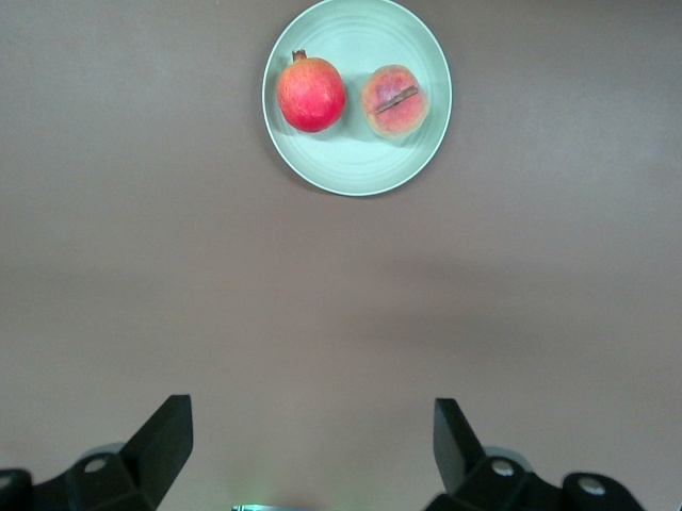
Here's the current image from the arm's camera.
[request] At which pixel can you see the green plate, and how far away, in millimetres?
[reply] [358, 164], 526 millimetres
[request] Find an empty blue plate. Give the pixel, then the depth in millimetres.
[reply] No empty blue plate in view, so I can't say.
